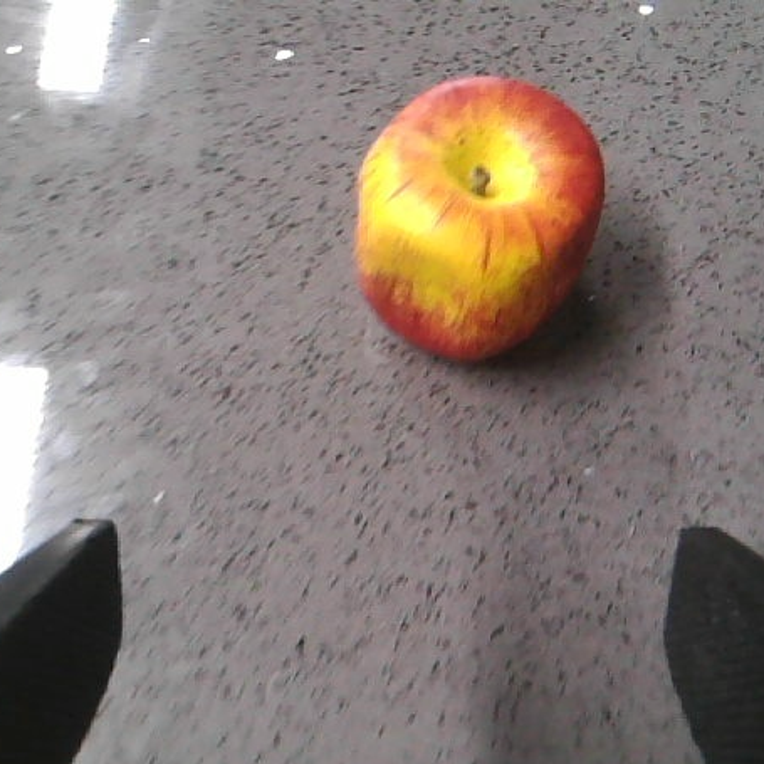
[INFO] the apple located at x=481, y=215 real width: 6.2 cm
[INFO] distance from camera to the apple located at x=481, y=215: 19.6 cm
